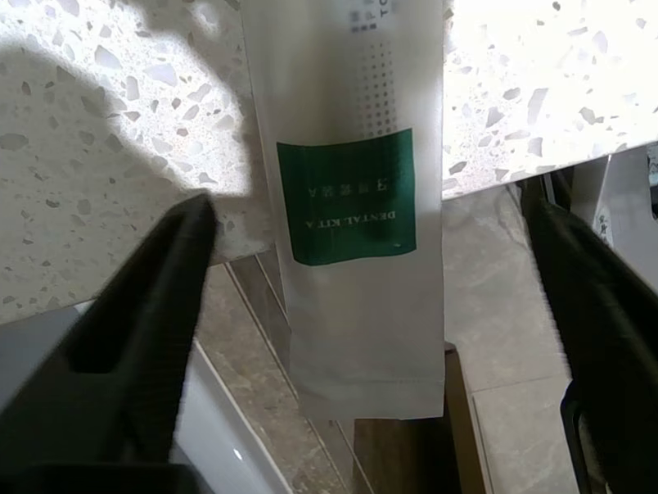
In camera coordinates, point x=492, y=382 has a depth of 134.4 cm.
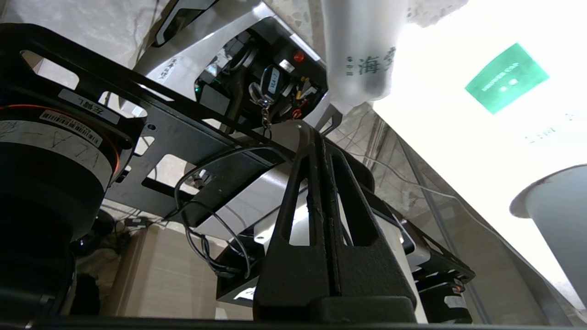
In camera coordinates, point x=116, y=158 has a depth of 25.3 cm.
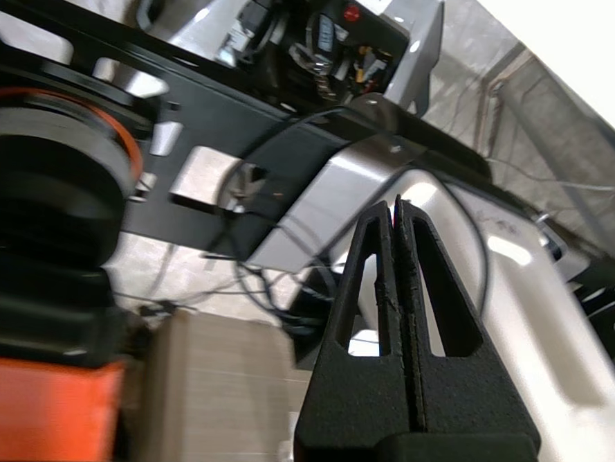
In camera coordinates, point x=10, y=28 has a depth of 24.9 cm.
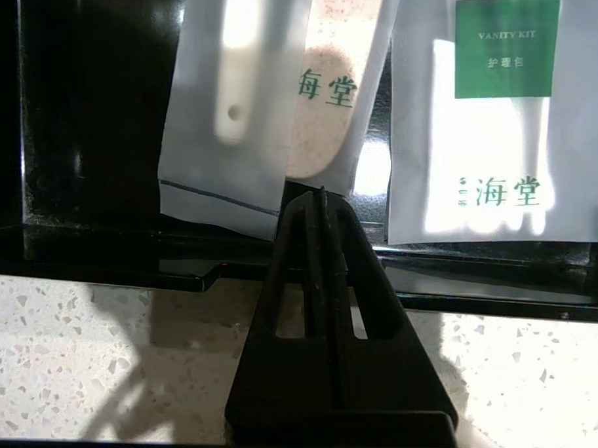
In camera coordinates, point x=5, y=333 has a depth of 16.6 cm.
